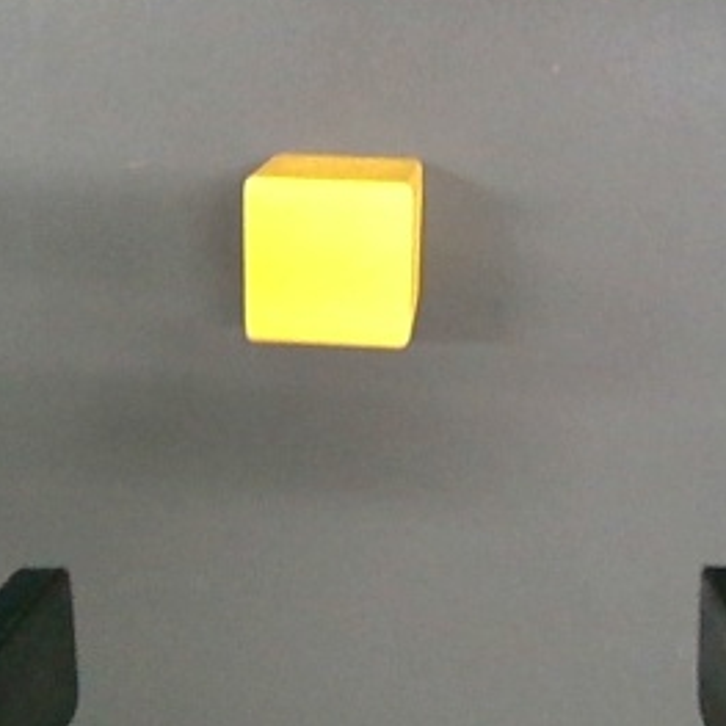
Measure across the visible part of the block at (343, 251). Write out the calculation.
True size ≈ 5.1 cm
Opposite edges: (244, 251), (418, 251)
Apparent size = 418 - 244 = 174 px
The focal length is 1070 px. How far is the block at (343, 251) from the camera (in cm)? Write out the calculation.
Distance = focal length × true size / apparent size = 1070 × 5.1 / 174 = 31.4 cm
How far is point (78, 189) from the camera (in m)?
0.365
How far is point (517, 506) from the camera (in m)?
0.382
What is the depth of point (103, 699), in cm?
40.4
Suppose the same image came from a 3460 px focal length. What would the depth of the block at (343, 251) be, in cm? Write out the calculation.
Distance = focal length × true size / apparent size = 3460 × 5.1 / 174 = 101.4 cm
